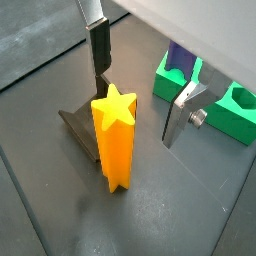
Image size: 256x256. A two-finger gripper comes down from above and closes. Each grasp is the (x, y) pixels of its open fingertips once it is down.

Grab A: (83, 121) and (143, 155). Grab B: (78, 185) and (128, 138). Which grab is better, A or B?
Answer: A

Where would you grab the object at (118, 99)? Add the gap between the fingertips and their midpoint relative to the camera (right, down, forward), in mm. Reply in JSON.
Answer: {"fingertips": [[85, 131], [144, 126]], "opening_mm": 75, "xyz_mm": [-12, 1, 198]}

